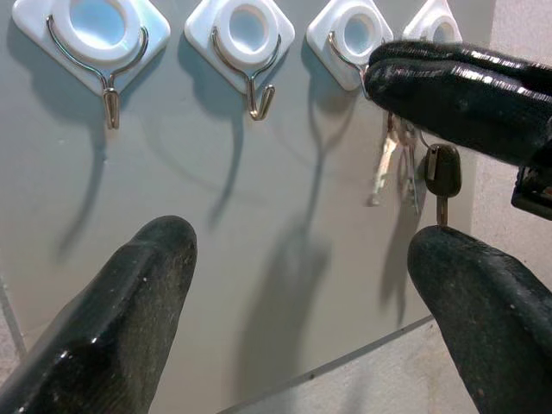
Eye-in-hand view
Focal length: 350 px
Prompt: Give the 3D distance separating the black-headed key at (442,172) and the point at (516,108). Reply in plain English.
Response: The distance of the black-headed key at (442,172) from the point at (516,108) is about 12.8 centimetres.

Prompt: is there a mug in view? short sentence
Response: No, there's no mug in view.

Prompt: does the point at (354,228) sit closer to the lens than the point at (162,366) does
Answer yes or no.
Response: No.

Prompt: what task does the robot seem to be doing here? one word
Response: Grasping

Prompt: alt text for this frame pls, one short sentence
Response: Black gripper fingers reach toward keys hanging from a row of white hooks on a grey panel.

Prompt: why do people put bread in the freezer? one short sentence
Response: Freezing bread slows staling and mold so it keeps longer.

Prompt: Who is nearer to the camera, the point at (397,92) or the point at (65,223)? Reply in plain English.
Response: Of the point at (397,92) and the point at (65,223), the camera is closer to the point at (397,92).

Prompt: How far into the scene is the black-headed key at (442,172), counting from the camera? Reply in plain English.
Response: From the lens, the black-headed key at (442,172) is about 21.7 centimetres away.

